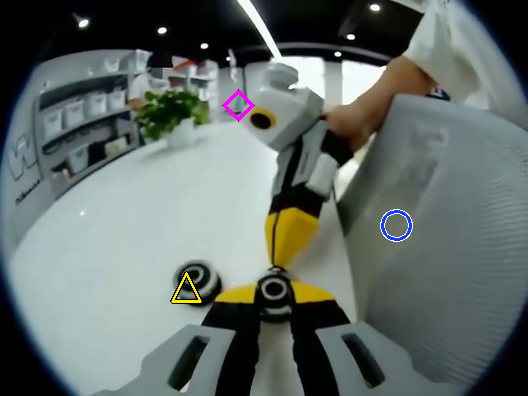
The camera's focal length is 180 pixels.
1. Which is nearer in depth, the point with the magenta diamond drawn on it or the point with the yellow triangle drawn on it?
The point with the yellow triangle drawn on it.
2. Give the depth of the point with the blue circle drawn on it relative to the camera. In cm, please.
About 15.4cm.
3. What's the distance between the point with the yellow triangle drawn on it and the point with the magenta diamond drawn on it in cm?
About 212.5cm.
